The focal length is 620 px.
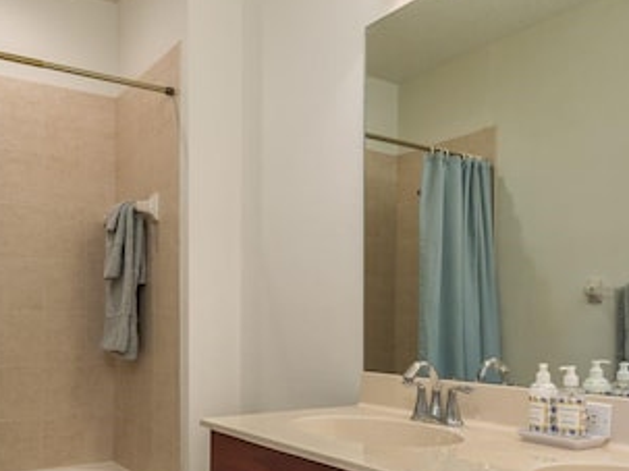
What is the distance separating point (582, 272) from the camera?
1.43m

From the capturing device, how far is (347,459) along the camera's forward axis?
3.62 ft

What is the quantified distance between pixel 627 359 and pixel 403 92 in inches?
37.3

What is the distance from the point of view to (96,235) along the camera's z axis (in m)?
2.92

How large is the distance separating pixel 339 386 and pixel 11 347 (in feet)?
5.18

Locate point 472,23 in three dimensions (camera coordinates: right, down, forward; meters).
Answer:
(0.40, -0.53, 1.71)

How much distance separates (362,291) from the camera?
190 centimetres

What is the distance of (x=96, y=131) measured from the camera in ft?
9.84

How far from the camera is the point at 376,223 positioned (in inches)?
74.7

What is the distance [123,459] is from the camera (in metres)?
2.72

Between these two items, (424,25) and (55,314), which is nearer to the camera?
(424,25)

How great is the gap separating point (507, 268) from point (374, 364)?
1.63 feet

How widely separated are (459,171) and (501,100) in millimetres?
198

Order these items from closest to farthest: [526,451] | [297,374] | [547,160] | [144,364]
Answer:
[526,451]
[547,160]
[297,374]
[144,364]

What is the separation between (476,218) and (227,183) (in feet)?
3.59

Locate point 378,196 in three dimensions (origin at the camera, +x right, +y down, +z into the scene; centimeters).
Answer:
(19, -11, 190)

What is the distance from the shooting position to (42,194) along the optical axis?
280 cm

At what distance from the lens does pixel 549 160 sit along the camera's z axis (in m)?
1.53

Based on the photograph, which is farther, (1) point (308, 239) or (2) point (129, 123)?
(2) point (129, 123)

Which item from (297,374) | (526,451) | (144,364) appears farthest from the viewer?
(144,364)

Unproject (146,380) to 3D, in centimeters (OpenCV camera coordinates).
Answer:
(-73, 63, 259)

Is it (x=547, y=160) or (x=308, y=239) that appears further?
(x=308, y=239)

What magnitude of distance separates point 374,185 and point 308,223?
308mm
